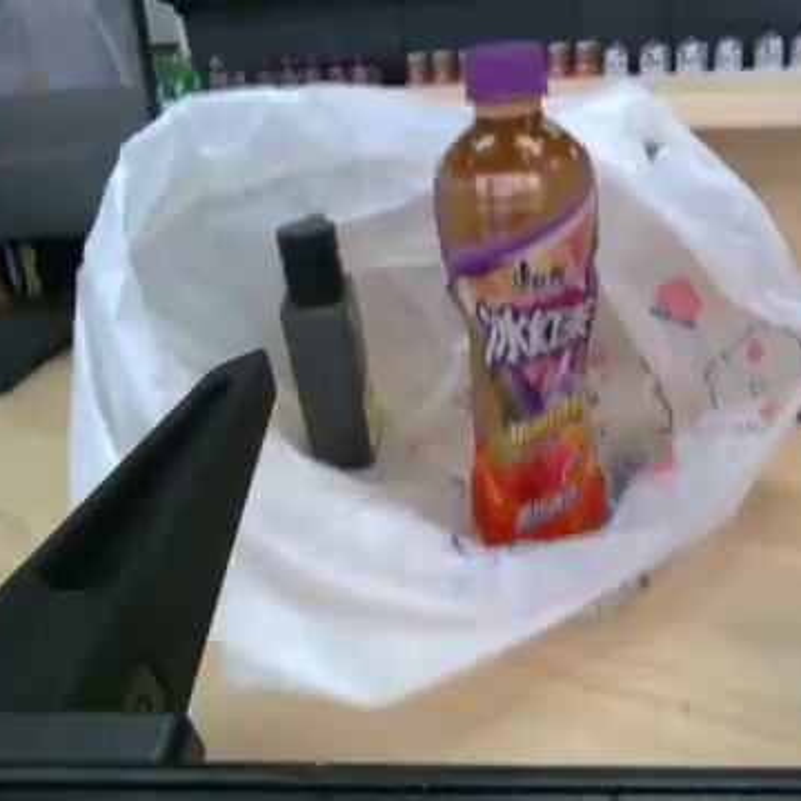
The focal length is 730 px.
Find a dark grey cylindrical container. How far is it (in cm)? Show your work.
Location: (323, 345)
Edge pixels: (299, 221), (351, 467)
Span in pixels = sqrt((351 - 299)^2 + (467 - 221)^2) = 251 px
True span: about 12.3 cm
Distance from the camera = focal length * true span / span in pixels = 730 * 12.3 / 251 = 35.8 cm
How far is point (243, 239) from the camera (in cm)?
32.3
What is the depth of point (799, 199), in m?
0.485
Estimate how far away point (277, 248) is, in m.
0.332
